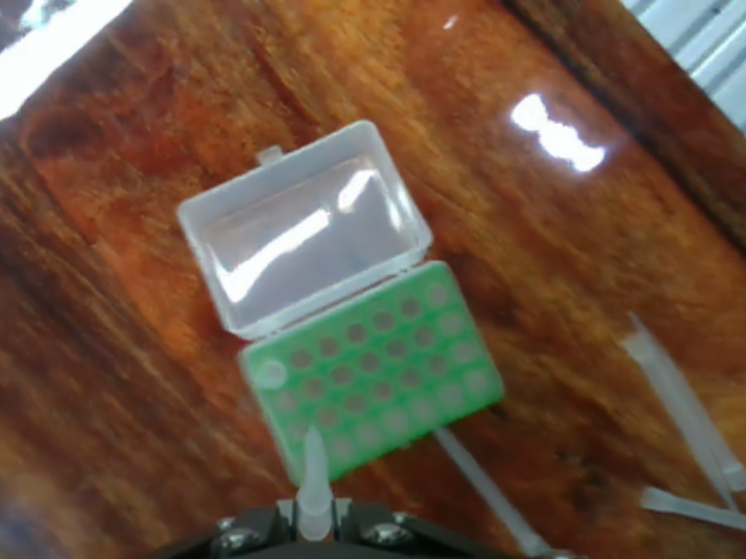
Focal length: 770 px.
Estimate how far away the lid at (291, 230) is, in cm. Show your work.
Real size ≈ 15.5 cm
Edge pixels: (202, 274), (400, 178)
Size in pixels = √((400 − 202)² + (274 − 178)²) = 220 px
Distance from the camera = focal length × real size / size in pixels = 770 × 15.5 / 220 = 54.2 cm
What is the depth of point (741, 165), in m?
0.57
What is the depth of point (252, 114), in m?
0.56
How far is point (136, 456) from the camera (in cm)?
55.7
